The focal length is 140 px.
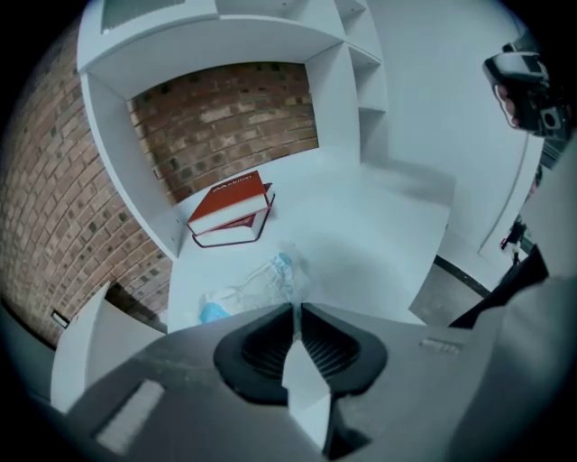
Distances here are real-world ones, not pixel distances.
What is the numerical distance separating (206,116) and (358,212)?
597mm

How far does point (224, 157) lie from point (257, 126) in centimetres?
18.8

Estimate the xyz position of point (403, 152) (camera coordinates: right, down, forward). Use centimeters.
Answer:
(52.9, -37.4, 46.9)

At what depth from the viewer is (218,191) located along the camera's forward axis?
0.326 meters

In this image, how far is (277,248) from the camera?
241 millimetres

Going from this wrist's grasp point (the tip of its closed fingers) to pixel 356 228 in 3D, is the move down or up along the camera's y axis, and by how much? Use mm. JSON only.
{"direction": "up", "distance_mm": 61}

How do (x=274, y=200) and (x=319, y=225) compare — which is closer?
(x=319, y=225)

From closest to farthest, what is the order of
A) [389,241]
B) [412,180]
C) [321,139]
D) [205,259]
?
[389,241]
[205,259]
[412,180]
[321,139]

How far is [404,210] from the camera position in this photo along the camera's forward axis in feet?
0.802

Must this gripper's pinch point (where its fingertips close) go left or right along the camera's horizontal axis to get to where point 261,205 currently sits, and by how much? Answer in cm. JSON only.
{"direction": "left", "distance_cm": 6.1}

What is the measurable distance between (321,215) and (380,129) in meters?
0.630

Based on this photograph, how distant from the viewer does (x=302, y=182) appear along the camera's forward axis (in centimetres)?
44.9

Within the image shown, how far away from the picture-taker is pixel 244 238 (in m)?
0.247

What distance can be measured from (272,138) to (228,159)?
0.217 m

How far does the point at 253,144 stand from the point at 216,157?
6.39 inches

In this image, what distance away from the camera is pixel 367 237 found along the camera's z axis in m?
0.216

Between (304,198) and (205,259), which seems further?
(304,198)

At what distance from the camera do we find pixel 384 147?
532 mm

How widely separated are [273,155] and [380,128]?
0.543 metres

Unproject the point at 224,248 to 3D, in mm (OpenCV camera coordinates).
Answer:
(-139, 33, 268)

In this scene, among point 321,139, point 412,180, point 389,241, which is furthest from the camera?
point 321,139

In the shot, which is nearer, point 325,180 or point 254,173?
point 254,173

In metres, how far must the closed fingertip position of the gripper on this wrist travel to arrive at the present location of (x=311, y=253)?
0.113

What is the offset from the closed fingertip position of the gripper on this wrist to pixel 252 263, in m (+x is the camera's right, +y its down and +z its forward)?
(-0.071, 0.000, 0.114)

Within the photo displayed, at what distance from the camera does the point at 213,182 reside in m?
0.490

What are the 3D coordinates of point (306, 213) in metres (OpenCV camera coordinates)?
(0.037, -0.045, 0.308)

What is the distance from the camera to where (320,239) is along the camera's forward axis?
237 mm
